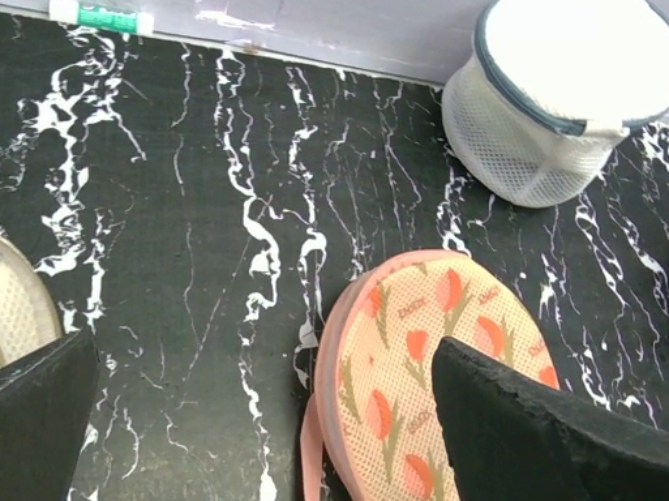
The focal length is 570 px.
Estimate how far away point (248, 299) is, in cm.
39.1
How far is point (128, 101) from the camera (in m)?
0.43
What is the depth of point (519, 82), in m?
0.41
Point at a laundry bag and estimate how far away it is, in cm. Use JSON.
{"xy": [573, 75], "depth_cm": 41.6}
